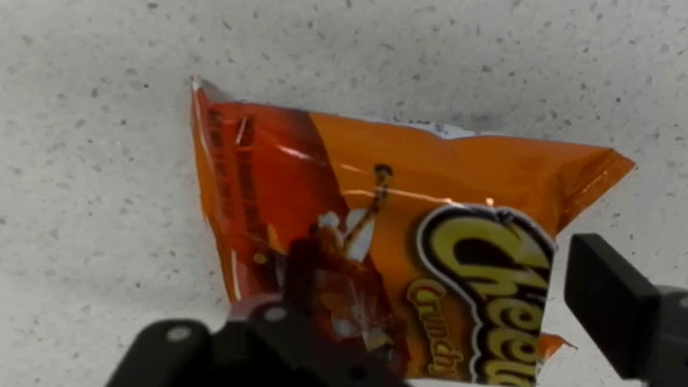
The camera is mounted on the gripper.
Question: From where this photo was taken, how far away is the speckled desk at (18, 159) in centimetres? No need to be exact.
Answer: 18 centimeters

Question: How far away from the viewer does point (148, 61) sit in centimetres? No need to be exact.
Answer: 18 centimeters

Question: Point (84, 100) or point (510, 112): which one is farther away from the camera?
Answer: point (510, 112)

Question: Looking at this photo, what's the depth of point (502, 99) in centimetres? No need to be exact.
Answer: 21 centimeters

Question: Along the viewing direction, how far away is point (63, 70) in centimetres? No need to be exact.
Answer: 17 centimeters

Question: Please estimate how far point (510, 112) lies from the speckled desk at (18, 159). (Unit: centimetres) No need to be exact.
Answer: 16 centimeters

